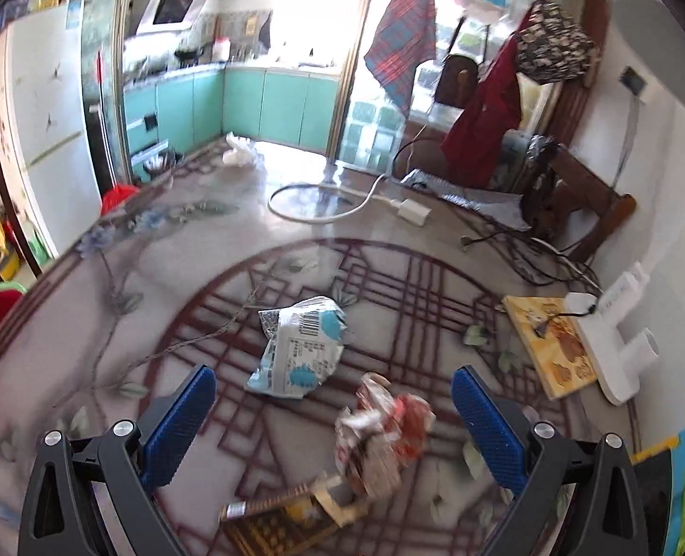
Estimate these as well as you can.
Input: the spot at <320, 386> or the spot at <359, 63> nearer to camera
[A] the spot at <359, 63>
[B] the spot at <320, 386>
Output: B
Input: Which would the camera see as farther away: the spot at <404, 316> or the spot at <260, 227>?
[A] the spot at <404, 316>
[B] the spot at <260, 227>
Output: B
Input: I need to know if the spot at <463, 500> is closer than 3 inches to the camera.
[A] Yes
[B] No
Output: B
Input: How far from the camera would you say the spot at <488, 83> is?
[A] 24 inches
[B] 13 inches
Output: A
